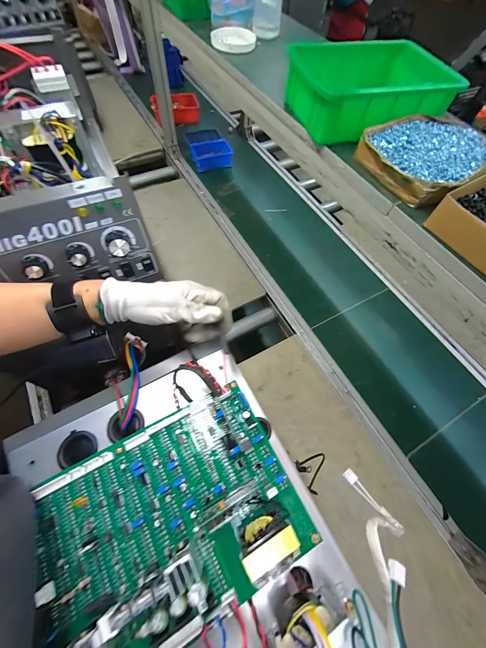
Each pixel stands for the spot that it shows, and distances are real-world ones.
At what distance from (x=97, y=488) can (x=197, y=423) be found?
0.11 m

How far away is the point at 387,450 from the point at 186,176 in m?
1.13

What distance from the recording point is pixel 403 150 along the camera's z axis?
0.38 metres

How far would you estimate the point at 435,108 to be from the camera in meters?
0.42

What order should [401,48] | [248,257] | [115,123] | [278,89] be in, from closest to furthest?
[401,48]
[278,89]
[248,257]
[115,123]

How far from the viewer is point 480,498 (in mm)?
570

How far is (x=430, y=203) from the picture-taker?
0.35m

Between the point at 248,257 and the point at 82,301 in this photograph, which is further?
the point at 248,257

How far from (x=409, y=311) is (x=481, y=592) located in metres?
0.61

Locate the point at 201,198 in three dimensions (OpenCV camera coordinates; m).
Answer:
(-0.154, -0.463, 0.971)

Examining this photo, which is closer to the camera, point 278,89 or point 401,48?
point 401,48

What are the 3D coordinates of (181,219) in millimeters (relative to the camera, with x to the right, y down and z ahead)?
(-219, -369, 929)

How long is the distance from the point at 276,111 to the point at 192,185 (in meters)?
0.59

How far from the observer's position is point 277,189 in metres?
1.01

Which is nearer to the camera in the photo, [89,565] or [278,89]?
[89,565]

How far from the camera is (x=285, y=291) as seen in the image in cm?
78.1

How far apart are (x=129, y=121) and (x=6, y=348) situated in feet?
4.49

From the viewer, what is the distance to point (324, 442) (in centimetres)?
59.0

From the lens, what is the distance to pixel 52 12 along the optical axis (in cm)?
84.2

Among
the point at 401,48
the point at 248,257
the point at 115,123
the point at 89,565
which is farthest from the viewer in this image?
the point at 115,123

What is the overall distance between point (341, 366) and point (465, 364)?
1.126 feet

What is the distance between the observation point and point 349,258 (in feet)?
2.85

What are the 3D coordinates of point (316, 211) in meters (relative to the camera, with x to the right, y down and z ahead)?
(0.268, -0.409, 0.954)
